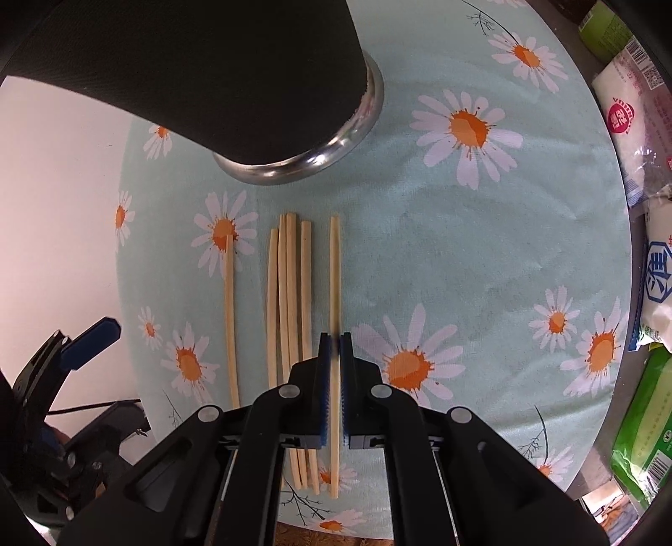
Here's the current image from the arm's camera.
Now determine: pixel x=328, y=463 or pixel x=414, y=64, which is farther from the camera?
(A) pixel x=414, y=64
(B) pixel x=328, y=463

(B) pixel x=328, y=463

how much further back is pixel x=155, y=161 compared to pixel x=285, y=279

2.7 centimeters.

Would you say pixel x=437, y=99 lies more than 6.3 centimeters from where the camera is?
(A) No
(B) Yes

(B) Yes

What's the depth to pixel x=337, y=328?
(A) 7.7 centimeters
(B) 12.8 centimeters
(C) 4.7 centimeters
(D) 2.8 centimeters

(B) 12.8 centimeters

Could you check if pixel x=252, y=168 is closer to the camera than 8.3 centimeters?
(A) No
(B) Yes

(A) No

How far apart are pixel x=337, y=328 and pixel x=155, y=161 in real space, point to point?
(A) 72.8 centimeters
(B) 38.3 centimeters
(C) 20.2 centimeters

(C) 20.2 centimeters

